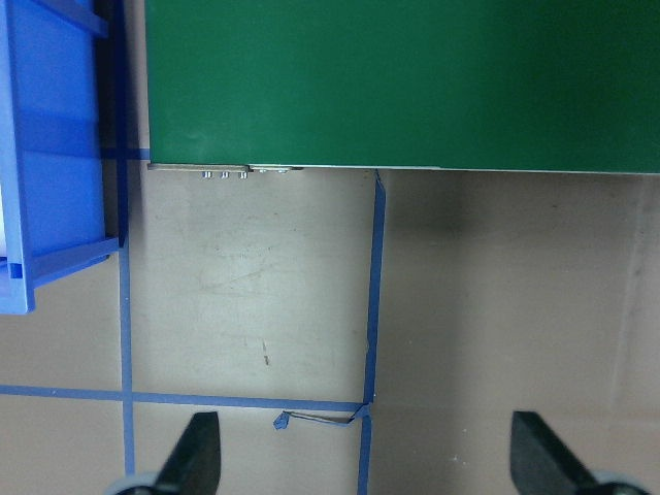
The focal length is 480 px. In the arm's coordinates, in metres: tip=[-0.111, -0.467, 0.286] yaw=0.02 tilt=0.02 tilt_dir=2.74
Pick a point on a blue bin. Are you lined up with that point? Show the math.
Blue bin: at (52, 186)
Going straight down, the gripper lands at: (353, 276)
Error right in the picture ≈ -0.227 m
Error up in the picture ≈ 0.087 m
Picture right, in the arm's axes = (cos(yaw), sin(yaw)) = (cos(0.02), sin(0.02)) = (1.000, 0.020)
Picture up, in the arm's axes = (-sin(yaw), cos(yaw)) = (-0.020, 1.000)
Move = error right · picture right + error up · picture up = -0.227 · (1.000, 0.020) + 0.087 · (-0.020, 1.000) = (-0.229, 0.082) m
Target = tip + move = (-0.111, -0.467) + (-0.229, 0.082) = (-0.340, -0.385) m
Distance to move = √((-0.229)² + 0.082²) = 0.243 m
Lined up (within 0.02 m)? 0.243 ≥ 0.02, so no
